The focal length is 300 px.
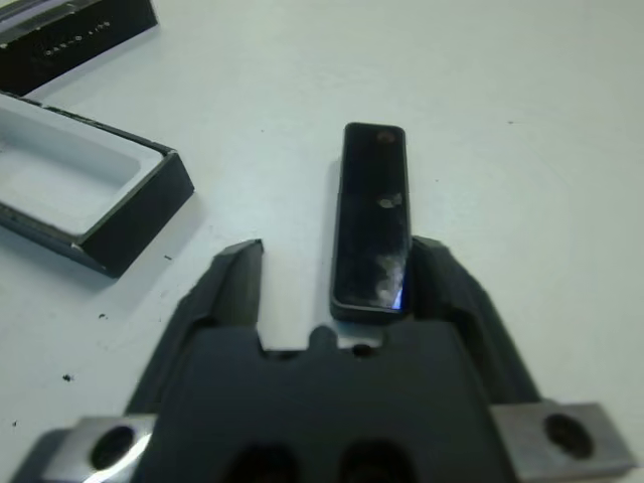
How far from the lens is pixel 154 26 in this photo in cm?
20.1

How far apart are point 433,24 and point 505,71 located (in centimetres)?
7.4

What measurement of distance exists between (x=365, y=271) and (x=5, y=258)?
0.433ft

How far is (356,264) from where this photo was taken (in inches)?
3.92

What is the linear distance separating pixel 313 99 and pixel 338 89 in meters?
0.02

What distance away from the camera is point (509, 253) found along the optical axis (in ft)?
0.40

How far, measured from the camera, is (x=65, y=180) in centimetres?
12.3

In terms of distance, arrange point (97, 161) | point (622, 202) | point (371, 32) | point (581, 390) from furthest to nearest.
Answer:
point (371, 32), point (622, 202), point (97, 161), point (581, 390)

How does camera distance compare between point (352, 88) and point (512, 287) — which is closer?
point (512, 287)

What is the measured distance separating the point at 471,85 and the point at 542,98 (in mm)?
45

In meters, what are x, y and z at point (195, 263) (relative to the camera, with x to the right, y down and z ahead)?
(-0.050, 0.002, 0.110)

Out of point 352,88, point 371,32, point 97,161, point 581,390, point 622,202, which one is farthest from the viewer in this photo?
point 371,32

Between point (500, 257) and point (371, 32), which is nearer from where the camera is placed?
point (500, 257)

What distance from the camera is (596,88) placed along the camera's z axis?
19.5 centimetres

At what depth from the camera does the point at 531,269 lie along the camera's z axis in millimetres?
118

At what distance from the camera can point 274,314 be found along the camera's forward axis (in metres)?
0.10

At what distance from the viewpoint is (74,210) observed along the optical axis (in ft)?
0.38

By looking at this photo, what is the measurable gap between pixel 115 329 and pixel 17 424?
35 millimetres

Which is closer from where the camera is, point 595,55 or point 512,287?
point 512,287

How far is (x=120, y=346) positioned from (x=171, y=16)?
23.9cm

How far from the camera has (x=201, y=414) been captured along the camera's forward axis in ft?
0.15

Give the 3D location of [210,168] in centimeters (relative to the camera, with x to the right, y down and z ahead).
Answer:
(-5.5, -4.0, 13.4)

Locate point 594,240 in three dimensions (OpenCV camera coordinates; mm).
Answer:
(113, -7, 127)
